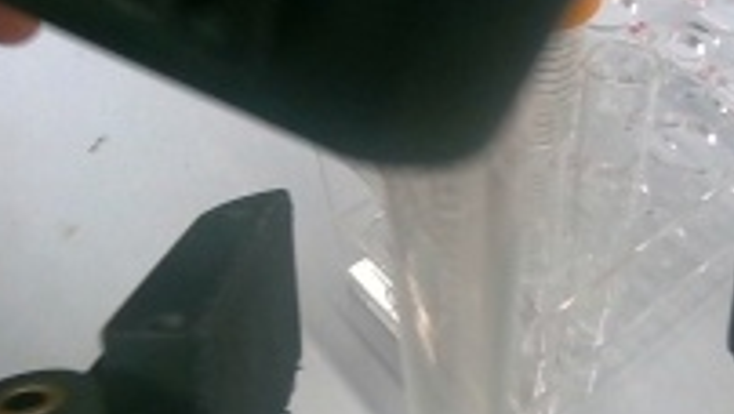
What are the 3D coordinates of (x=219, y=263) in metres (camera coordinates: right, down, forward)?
(-0.015, 0.006, 0.086)

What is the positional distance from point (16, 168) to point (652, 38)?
0.22 metres

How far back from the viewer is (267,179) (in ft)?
0.94

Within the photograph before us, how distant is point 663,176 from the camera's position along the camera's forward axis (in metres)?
0.18

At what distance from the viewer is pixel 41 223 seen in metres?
0.28

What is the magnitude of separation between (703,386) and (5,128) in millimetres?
264

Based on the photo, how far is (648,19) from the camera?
0.21 meters

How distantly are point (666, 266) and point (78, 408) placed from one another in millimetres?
194

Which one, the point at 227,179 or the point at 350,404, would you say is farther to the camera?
the point at 227,179

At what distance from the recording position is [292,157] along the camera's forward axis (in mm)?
291

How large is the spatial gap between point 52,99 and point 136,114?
0.117 ft

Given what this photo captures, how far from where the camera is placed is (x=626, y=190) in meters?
0.18

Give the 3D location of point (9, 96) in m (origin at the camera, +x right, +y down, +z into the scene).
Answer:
(-0.138, -0.042, 0.328)

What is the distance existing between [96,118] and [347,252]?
0.12 meters

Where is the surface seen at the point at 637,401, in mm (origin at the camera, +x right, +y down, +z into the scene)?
(77, 55, 215)

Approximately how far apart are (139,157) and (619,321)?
0.590ft

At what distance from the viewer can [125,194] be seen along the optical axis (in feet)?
0.94

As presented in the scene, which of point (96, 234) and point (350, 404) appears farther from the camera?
point (96, 234)

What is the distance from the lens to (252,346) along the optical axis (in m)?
0.09

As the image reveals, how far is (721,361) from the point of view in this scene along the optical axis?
21.9 centimetres
